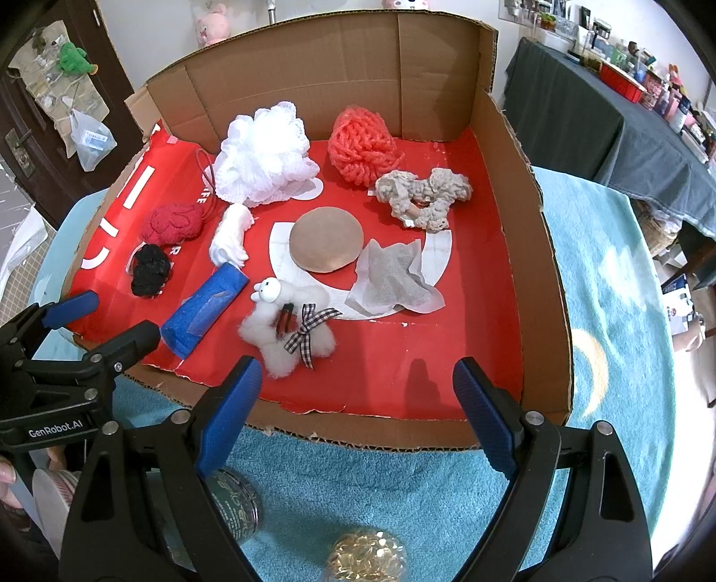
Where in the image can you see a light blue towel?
(595, 287)

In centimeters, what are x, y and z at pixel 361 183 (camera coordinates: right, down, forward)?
(0.5, -8.6, 22.0)

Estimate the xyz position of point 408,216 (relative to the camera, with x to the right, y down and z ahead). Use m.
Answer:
(0.038, -0.050, 0.192)

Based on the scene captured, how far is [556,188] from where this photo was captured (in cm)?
21.7

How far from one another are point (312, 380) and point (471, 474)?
112 mm

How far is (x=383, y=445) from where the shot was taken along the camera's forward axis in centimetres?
10.0

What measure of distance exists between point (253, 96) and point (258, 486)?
0.331 meters

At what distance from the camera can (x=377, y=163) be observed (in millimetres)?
196

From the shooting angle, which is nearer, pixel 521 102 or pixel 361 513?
pixel 361 513

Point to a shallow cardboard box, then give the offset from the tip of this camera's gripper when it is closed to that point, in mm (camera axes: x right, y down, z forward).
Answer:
(533,251), offset (88, -54, -12)

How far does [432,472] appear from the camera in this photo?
127 mm

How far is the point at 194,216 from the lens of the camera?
0.693 ft

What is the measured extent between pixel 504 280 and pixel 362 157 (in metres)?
0.138

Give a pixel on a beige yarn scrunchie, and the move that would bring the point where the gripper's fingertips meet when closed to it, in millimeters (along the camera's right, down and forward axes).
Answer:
[423, 197], offset (49, -101, 62)

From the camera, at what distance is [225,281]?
0.579ft

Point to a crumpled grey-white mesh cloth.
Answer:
(394, 280)

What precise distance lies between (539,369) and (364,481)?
0.111 m

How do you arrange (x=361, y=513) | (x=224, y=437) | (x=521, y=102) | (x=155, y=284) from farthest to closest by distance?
(x=521, y=102), (x=155, y=284), (x=361, y=513), (x=224, y=437)

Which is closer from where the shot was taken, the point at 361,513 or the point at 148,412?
the point at 361,513

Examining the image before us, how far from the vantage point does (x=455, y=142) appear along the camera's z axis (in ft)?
0.778

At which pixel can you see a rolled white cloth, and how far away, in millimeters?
(231, 240), 184 millimeters

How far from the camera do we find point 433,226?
0.190m

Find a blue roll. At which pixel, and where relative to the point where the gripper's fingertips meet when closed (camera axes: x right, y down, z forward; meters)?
(204,309), offset (-0.104, -0.020, 0.038)
